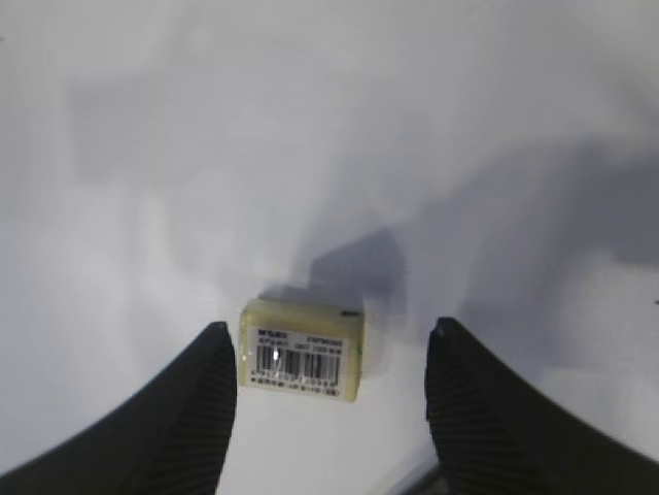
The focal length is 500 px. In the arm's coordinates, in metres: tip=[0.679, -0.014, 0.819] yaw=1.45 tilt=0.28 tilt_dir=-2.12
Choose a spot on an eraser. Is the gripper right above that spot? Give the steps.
Eraser: at (302, 352)
Where the gripper would land: (335, 315)
Offset right in the image: about -0.008 m
Offset up in the image: about -0.010 m
Image right, in the arm's axes = (cos(yaw), sin(yaw)) = (cos(1.45), sin(1.45)) = (0.121, 0.993)
Image up, in the arm's axes = (-sin(yaw), cos(yaw)) = (-0.993, 0.121)
Move = offset right * image right + offset up * image up = -0.008 * (0.121, 0.993) + (-0.010) * (-0.993, 0.121) = (0.009, -0.009) m
Goal = tip + move = (0.679, -0.014) + (0.009, -0.009) = (0.688, -0.023) m
Length of the move = sqrt(0.009^2 + (-0.009)^2) = 0.013 m
Lined up (within 0.02 m)? 0.013 < 0.02, so yes
